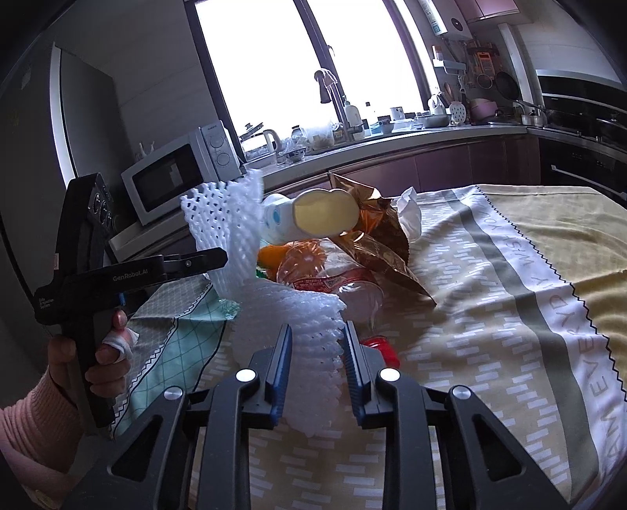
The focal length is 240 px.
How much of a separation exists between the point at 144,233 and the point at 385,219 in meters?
0.729

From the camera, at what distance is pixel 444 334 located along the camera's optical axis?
0.498ft

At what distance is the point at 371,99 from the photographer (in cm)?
112.8

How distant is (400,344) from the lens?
159 millimetres

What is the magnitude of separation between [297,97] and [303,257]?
4.359ft

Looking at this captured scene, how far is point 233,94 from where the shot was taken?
103.2 cm

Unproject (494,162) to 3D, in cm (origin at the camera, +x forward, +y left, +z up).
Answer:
(87.7, -92.0, 55.4)

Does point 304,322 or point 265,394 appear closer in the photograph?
point 265,394

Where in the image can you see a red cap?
(378,345)

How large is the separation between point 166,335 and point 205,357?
0.096 metres

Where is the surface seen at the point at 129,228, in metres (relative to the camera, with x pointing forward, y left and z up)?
(0.700, 0.698, 0.158)

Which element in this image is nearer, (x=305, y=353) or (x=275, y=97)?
(x=305, y=353)

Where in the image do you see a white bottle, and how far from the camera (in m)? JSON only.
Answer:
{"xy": [314, 216], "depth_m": 0.195}

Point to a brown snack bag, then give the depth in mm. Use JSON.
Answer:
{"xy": [376, 235], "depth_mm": 196}

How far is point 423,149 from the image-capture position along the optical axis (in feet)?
2.454

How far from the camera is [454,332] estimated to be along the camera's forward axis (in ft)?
0.488

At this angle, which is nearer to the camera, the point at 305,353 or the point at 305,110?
the point at 305,353

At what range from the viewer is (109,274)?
9.6 centimetres

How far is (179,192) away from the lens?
760mm

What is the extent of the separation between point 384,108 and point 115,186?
1450mm

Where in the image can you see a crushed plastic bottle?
(333, 279)
